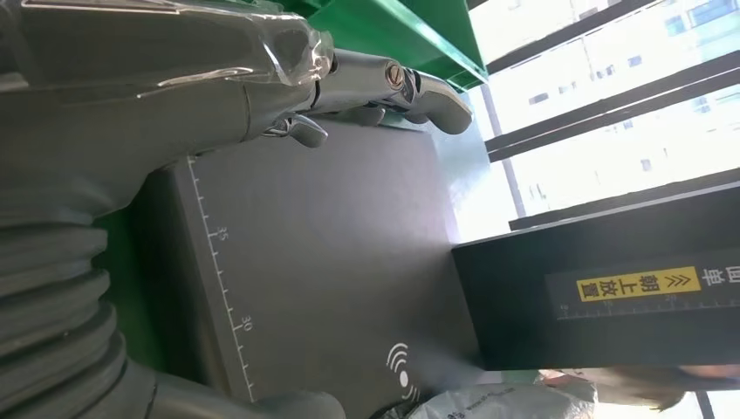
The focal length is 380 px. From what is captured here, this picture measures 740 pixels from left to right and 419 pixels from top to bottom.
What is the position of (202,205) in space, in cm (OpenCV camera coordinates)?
(-8.6, -0.4, 19.3)

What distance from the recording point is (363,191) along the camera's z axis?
12.79 inches

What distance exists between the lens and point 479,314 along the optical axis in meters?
0.42

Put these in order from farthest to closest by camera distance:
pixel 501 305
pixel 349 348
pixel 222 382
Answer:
pixel 501 305 → pixel 349 348 → pixel 222 382

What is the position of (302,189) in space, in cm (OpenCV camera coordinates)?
(-4.7, -1.6, 26.1)

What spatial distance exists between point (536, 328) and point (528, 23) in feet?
10.50

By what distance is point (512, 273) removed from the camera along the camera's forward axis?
1.311 feet

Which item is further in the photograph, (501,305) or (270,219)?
(501,305)

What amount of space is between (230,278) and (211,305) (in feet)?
0.06

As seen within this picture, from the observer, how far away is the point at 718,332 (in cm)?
31.0

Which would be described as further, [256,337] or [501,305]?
[501,305]

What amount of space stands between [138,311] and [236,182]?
0.08 metres

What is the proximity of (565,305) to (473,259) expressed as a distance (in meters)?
0.10

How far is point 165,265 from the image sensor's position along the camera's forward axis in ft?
0.60

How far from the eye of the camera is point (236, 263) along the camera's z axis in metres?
0.20

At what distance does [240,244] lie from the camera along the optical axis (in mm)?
206

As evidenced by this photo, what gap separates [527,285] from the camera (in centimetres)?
39.2

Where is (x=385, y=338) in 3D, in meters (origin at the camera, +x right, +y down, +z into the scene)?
(0.012, 0.098, 0.293)

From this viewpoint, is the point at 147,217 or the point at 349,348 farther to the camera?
the point at 349,348

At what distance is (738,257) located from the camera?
0.30 metres

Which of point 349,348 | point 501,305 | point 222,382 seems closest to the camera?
point 222,382

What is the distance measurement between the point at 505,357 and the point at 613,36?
310.0 cm

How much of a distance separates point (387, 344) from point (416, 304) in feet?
0.20
